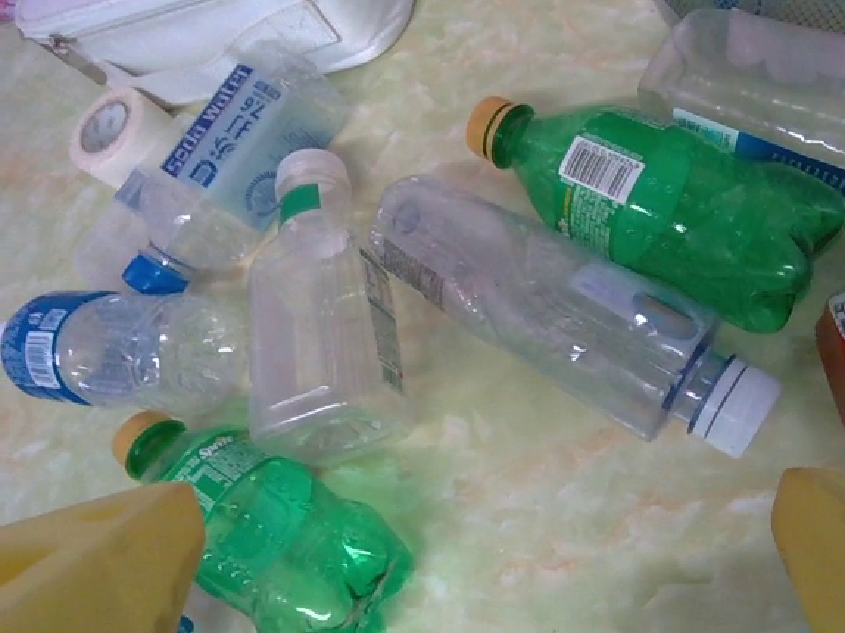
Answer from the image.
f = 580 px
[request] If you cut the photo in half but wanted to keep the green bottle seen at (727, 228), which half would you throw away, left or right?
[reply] left
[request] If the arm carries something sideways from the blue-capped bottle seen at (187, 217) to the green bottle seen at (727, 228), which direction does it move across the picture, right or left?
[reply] right
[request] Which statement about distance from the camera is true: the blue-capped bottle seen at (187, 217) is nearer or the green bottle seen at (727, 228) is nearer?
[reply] the green bottle is nearer
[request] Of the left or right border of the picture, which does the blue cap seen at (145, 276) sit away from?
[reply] right
